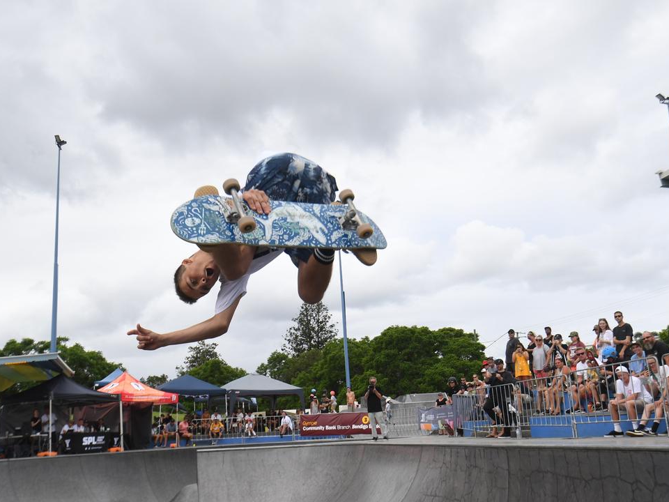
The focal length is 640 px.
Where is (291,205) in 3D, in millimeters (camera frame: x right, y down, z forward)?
(-467, -496, 6913)

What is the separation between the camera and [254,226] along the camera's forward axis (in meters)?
6.22

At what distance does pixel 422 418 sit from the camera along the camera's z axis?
1968 cm

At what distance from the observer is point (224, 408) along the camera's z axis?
51182mm

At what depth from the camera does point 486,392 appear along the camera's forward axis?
11771 millimetres

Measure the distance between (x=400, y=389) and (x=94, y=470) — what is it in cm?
4389

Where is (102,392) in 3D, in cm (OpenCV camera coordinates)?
(-718, 436, 1950)

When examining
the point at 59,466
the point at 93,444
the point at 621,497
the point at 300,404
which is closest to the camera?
the point at 621,497

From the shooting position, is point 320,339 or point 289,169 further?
point 320,339

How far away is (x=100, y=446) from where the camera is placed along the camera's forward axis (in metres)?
17.7

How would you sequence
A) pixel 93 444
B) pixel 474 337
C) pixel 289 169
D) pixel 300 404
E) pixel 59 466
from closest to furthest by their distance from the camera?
pixel 289 169, pixel 59 466, pixel 93 444, pixel 300 404, pixel 474 337

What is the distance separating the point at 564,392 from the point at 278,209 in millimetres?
5048

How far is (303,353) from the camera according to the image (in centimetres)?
7125

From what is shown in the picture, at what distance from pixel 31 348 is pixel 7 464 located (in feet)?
145

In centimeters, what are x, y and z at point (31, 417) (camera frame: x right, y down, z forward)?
(-845, 466, 1757)

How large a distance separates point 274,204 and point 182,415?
6522 centimetres

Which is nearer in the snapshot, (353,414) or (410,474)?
(410,474)

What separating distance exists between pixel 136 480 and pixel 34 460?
73.5 inches

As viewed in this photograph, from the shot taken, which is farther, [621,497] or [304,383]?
[304,383]

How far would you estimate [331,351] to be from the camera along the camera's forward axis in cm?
5920

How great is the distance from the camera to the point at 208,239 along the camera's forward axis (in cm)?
623

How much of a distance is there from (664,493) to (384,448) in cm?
694

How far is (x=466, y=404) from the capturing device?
1316 centimetres
